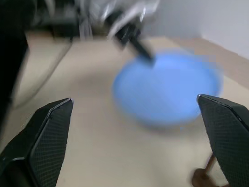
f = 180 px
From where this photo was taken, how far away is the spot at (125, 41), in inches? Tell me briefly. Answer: Measured from the camera, the spot at (125, 41) is 13.1 inches away.
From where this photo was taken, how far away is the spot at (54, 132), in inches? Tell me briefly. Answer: Measured from the camera, the spot at (54, 132) is 2.9 inches away.
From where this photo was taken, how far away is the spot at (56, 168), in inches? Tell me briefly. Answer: Measured from the camera, the spot at (56, 168) is 2.9 inches away.
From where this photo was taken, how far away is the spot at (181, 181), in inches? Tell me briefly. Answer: Measured from the camera, the spot at (181, 181) is 9.9 inches away.
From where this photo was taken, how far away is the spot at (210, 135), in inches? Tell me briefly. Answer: Measured from the camera, the spot at (210, 135) is 3.6 inches away.
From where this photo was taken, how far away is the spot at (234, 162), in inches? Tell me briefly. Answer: Measured from the camera, the spot at (234, 162) is 2.8 inches away.
